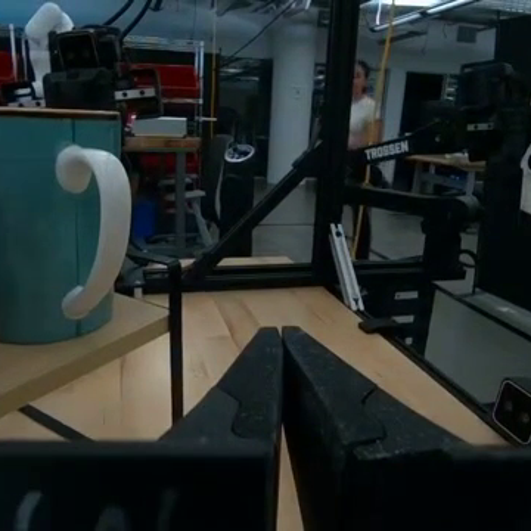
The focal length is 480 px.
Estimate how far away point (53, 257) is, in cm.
23.5
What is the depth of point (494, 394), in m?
0.496
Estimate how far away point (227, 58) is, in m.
4.805
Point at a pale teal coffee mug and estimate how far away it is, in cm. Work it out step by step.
Position in the image: (31, 174)
Edge pixels: (21, 108), (56, 339)
Size in the image = √((56 − 21)² + (339 − 108)²) = 234 px
True size ≈ 11.5 cm
Depth = focal length × true size / size in the image = 480 × 11.5 / 234 = 23.6 cm
